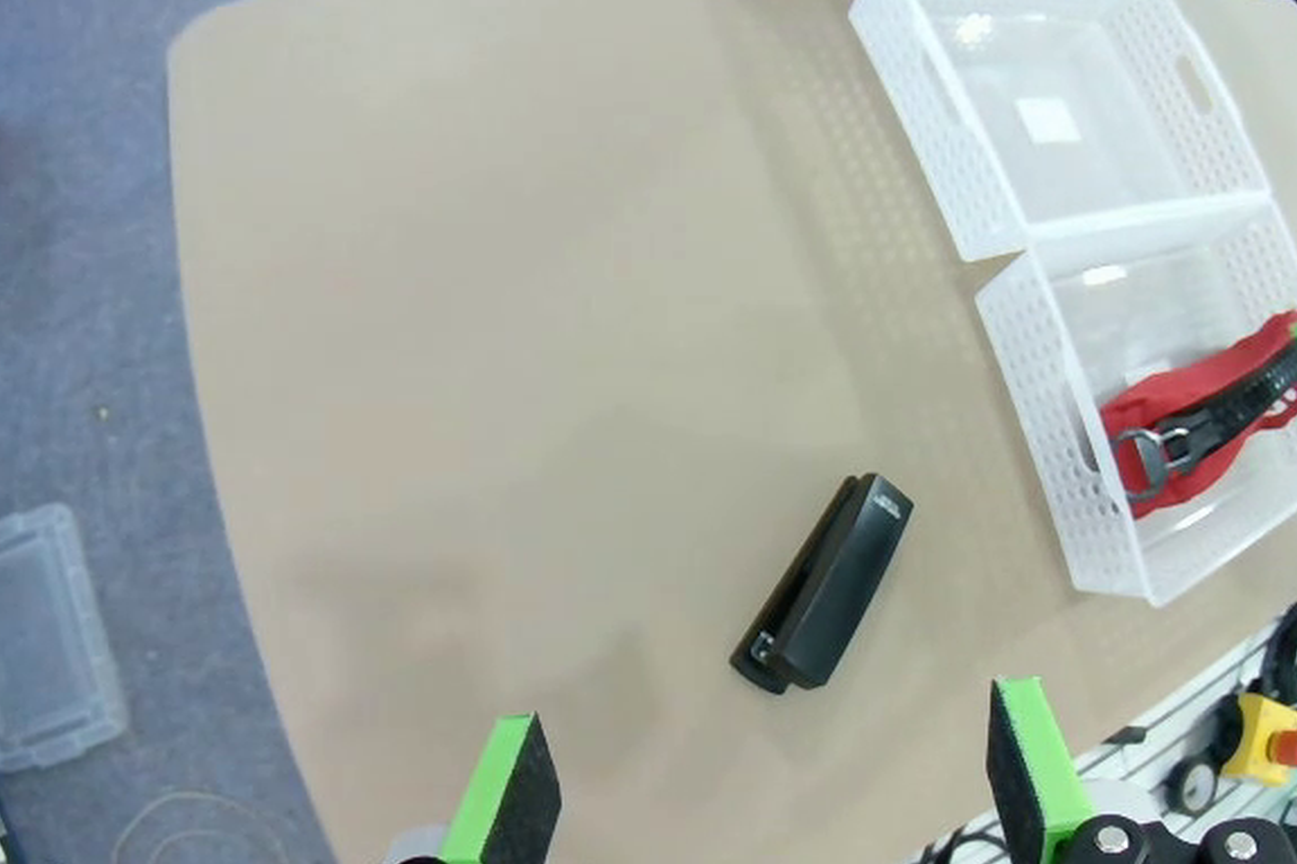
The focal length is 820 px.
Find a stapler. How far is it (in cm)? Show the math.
Pixel: (826, 585)
Edge pixels: (765, 689), (895, 489)
Apparent size = √((895 − 765)² + (689 − 489)²) = 239 px
Physical size ≈ 12.0 cm
Depth = focal length × physical size ÷ apparent size = 820 × 12.0 ÷ 239 = 41.2 cm
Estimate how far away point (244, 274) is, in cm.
37.0
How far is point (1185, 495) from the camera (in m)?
0.42
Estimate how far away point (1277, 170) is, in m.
0.60
